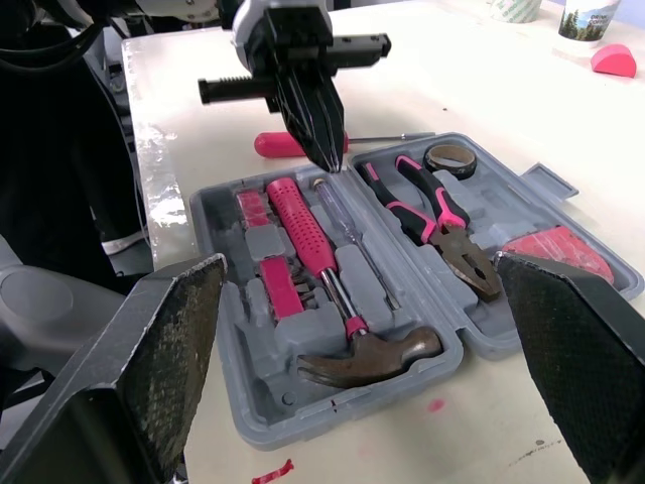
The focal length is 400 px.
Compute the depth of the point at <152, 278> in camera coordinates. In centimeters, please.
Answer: About 7.4 cm.
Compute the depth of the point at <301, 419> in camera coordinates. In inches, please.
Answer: 7.0 in.
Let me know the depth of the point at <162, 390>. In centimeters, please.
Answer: Around 6.4 cm.
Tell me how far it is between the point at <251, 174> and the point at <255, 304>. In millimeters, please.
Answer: They're about 152 mm apart.
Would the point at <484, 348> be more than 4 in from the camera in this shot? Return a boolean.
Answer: true
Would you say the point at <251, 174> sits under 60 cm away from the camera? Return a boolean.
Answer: true
